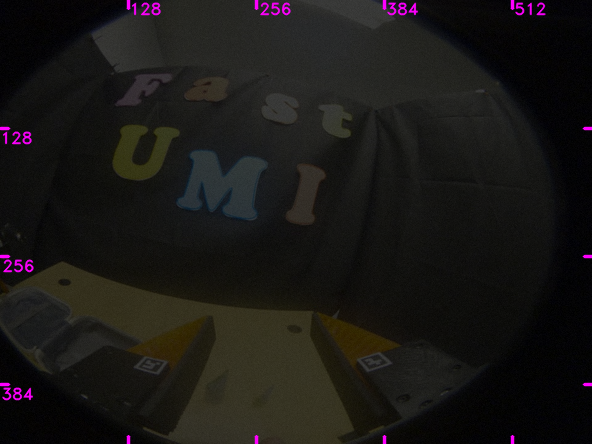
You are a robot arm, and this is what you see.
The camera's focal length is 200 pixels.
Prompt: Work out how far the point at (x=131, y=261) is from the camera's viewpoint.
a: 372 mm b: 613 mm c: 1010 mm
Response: b: 613 mm

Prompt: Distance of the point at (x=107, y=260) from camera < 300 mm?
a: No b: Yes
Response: a: No

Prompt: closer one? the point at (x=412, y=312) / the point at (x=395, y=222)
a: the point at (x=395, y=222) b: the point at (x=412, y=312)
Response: b: the point at (x=412, y=312)

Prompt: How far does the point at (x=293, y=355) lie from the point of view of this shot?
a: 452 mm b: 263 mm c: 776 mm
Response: a: 452 mm

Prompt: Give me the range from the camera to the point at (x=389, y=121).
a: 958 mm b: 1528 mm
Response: a: 958 mm

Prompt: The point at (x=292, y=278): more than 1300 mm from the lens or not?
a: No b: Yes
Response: a: No

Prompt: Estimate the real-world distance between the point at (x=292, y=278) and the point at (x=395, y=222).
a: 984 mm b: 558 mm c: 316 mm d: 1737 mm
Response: b: 558 mm

